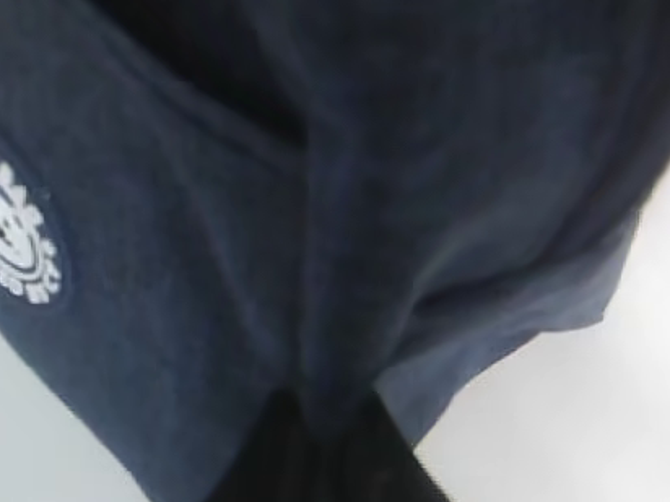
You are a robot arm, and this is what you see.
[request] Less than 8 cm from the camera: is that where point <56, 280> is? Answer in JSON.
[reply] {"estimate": false}
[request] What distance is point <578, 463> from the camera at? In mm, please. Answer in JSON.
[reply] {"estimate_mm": 202}
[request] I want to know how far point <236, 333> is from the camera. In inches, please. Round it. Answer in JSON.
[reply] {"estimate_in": 5}
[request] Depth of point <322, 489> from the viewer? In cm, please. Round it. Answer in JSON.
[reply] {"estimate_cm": 11}
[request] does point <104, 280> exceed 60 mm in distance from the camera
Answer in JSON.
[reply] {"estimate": true}
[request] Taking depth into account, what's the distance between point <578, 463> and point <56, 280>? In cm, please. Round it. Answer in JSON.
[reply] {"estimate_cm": 13}
